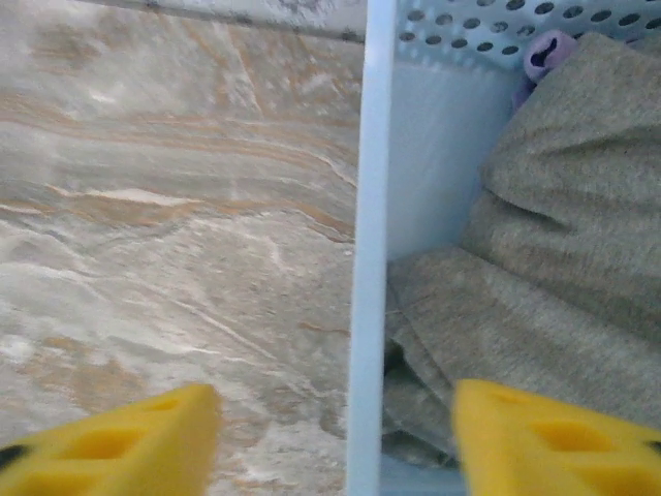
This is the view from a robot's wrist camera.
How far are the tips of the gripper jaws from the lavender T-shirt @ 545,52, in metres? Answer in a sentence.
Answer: The lavender T-shirt @ 545,52 is located 0.196 metres from the end effector's fingertips.
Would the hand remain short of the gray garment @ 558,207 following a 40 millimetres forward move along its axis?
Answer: yes
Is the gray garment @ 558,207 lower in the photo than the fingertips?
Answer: No.
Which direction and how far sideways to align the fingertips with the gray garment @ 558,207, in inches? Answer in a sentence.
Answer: Seen from the wrist camera, the gray garment @ 558,207 is offset from the fingertips by 3.3 inches right.
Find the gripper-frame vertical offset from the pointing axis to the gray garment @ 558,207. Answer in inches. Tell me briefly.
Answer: Move the gripper 0.8 inches up.
